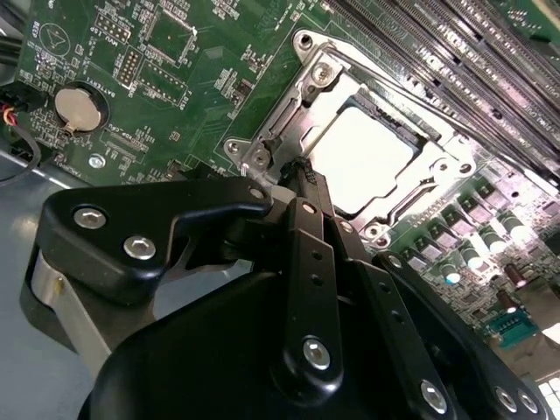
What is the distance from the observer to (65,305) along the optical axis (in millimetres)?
73

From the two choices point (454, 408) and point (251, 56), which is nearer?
point (454, 408)

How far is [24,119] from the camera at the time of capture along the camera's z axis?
0.16 metres

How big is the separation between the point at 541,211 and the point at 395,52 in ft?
0.38

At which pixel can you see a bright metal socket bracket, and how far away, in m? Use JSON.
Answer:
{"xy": [319, 73], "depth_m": 0.139}

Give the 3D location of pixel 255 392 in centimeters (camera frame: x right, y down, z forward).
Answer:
(-0.4, 3.3, 6.1)

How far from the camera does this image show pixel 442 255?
0.20 metres

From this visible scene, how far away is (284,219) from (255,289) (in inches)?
1.51

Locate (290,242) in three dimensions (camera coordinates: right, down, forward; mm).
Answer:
(3, 10, 98)

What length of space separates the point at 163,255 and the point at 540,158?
16.9cm

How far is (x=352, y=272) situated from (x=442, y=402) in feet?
0.14

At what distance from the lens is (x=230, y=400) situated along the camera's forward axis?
5.8 cm

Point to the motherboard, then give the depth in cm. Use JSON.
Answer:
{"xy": [176, 52], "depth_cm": 14.3}

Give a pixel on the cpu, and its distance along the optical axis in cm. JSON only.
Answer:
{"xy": [363, 157], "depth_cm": 15.5}

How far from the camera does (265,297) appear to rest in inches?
3.26

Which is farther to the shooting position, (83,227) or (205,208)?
(205,208)

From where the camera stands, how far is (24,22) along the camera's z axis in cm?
15.1

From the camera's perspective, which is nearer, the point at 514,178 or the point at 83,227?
the point at 83,227

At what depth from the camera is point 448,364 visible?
0.304ft

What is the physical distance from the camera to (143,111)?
0.16 meters
